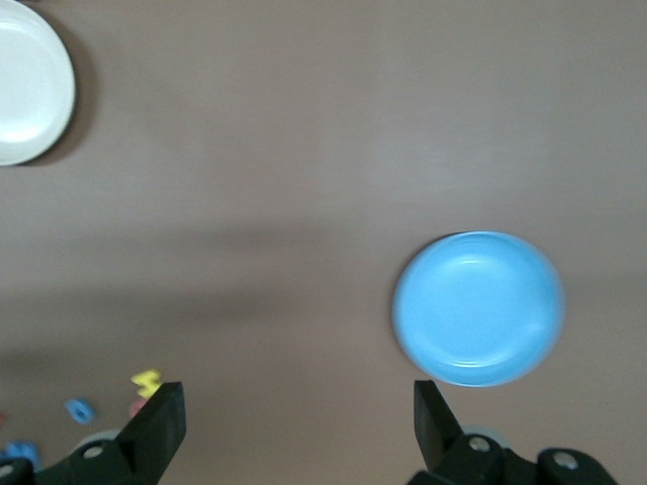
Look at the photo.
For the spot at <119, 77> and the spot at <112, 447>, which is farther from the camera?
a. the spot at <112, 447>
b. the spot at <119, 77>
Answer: b
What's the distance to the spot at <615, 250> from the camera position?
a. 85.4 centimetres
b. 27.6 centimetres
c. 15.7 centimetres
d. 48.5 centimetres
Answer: d
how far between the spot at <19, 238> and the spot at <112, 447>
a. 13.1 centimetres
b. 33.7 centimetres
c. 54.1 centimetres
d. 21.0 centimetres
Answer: c
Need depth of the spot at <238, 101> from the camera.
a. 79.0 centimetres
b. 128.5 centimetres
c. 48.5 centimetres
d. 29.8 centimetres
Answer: c
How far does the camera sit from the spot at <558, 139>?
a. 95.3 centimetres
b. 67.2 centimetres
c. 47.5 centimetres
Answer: c
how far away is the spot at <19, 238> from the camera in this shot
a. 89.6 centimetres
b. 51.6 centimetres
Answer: b
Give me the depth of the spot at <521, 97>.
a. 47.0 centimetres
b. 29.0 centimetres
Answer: a
